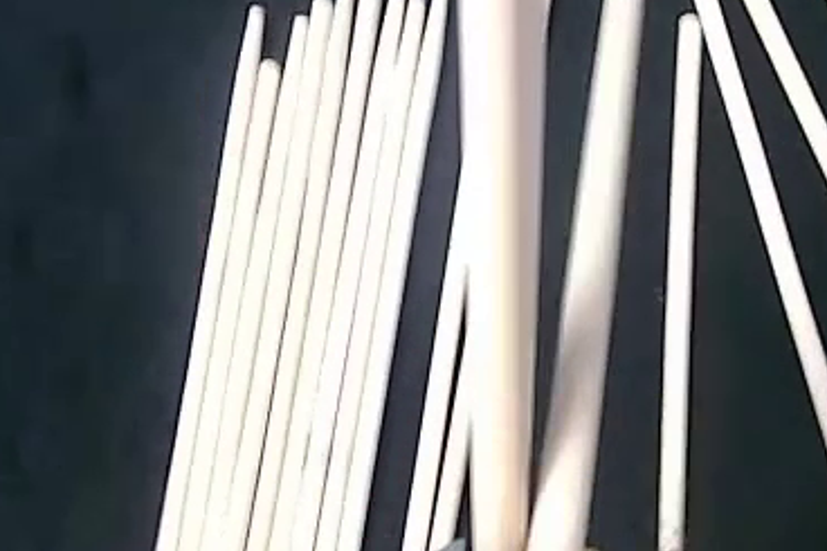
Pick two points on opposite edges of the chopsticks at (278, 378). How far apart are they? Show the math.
Real size ~ 5.0 cm
Edge pixels: (189, 363), (384, 397)
Size in the image = sqrt((384 - 189)**2 + (397 - 363)**2) = 198 px
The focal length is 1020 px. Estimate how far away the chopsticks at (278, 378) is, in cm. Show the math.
Depth = focal length * real size / size in the image = 1020 * 5.0 / 198 = 25.8 cm
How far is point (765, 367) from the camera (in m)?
0.243
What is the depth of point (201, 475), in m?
0.251
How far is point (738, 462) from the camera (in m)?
0.241
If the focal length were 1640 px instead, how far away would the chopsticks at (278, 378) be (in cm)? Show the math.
Depth = focal length * real size / size in the image = 1640 * 5.0 / 198 = 41.4 cm
